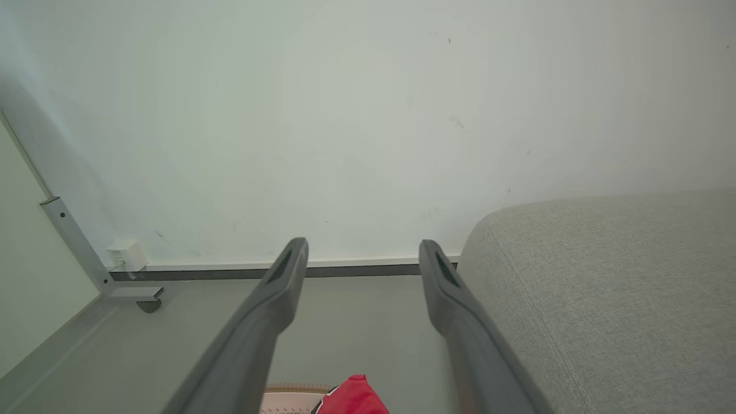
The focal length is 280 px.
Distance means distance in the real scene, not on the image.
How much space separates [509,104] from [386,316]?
578 millimetres

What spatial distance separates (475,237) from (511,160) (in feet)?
0.999

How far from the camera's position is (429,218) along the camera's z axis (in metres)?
0.762

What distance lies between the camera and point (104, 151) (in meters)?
0.755

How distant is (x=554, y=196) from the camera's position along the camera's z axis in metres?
0.694

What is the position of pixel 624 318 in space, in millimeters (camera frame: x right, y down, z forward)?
(233, 81, 241)

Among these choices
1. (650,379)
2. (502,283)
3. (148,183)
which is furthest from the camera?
(148,183)

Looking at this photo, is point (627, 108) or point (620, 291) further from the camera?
point (627, 108)

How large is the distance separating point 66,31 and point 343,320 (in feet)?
3.194

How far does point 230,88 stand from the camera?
64.4cm

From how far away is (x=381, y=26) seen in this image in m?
0.556

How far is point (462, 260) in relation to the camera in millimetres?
506

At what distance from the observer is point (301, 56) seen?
59.8 centimetres

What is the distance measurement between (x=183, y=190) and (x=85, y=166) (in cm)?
31.1

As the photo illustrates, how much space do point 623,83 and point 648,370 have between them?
0.627 m

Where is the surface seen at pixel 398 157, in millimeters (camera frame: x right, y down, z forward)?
(77, -173, 686)

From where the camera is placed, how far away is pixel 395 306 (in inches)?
29.99

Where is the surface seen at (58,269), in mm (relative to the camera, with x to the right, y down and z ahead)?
(-814, 111, 694)

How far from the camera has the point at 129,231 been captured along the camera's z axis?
0.890 m

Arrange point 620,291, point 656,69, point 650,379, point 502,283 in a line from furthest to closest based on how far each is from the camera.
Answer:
point 656,69
point 502,283
point 620,291
point 650,379

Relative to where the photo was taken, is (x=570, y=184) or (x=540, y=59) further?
(x=570, y=184)

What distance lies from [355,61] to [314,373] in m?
0.686

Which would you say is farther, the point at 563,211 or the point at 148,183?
the point at 148,183
